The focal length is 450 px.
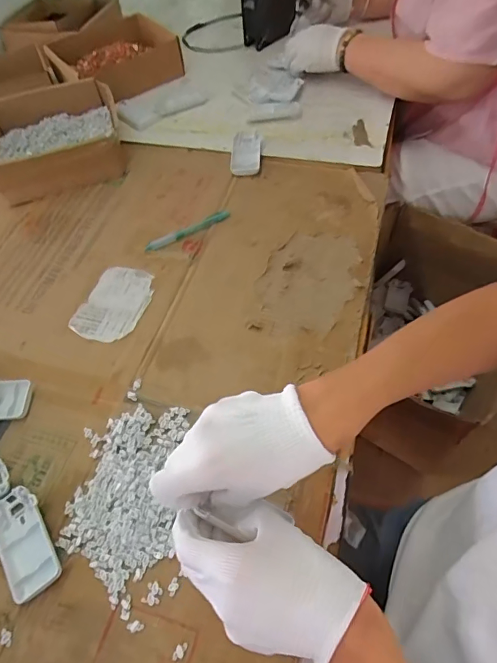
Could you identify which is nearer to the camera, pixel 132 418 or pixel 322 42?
pixel 132 418

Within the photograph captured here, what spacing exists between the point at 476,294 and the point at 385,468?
0.514 metres

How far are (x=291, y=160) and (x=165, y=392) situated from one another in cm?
42.6

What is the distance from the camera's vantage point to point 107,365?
1.721ft

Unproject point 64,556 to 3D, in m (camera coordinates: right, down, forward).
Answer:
(-0.167, 0.204, 0.406)

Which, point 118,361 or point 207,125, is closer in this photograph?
point 118,361

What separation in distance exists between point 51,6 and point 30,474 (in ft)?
3.151

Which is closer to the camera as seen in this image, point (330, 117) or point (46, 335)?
point (46, 335)

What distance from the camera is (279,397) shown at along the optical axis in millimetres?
335

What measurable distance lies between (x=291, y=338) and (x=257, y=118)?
0.440 metres

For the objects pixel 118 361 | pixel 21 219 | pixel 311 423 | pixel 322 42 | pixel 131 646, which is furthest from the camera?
pixel 322 42

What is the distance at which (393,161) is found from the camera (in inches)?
30.85

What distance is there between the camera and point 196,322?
548mm

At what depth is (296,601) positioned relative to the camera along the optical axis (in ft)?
0.940

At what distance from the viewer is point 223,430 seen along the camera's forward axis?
1.004 feet

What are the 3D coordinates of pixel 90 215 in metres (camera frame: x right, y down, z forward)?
(-0.232, -0.170, 0.665)

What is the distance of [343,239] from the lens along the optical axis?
2.036 ft

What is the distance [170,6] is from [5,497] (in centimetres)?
110.8

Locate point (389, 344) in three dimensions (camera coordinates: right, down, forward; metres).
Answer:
(0.112, 0.011, 0.363)

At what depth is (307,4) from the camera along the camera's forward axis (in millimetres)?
879

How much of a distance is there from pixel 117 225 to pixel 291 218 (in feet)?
0.818

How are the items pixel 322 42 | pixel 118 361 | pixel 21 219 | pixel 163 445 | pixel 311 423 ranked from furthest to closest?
pixel 322 42 > pixel 21 219 > pixel 118 361 > pixel 163 445 > pixel 311 423

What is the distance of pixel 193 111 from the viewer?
2.606ft
